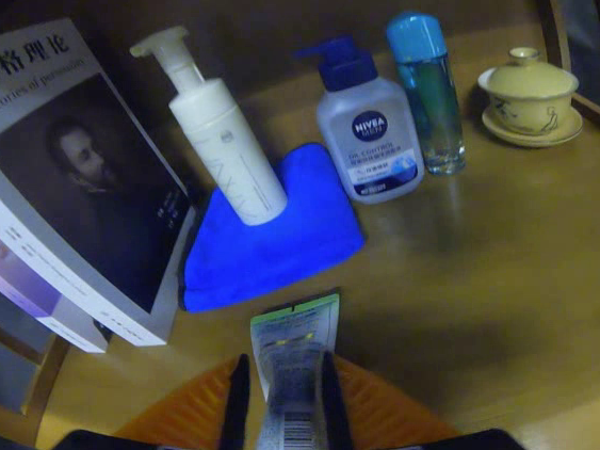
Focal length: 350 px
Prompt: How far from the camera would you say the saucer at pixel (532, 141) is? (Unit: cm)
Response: The saucer at pixel (532, 141) sits about 21.1 cm away.

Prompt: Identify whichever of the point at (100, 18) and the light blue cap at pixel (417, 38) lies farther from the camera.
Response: The point at (100, 18) is deeper.

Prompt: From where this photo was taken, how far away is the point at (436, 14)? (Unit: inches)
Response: The depth is 8.9 in.

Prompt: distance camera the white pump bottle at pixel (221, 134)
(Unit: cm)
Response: Its depth is about 20.9 cm.

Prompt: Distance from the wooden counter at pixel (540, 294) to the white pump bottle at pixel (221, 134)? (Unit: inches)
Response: Looks like 8.4 in.

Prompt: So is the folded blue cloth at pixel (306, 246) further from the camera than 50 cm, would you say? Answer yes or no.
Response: No

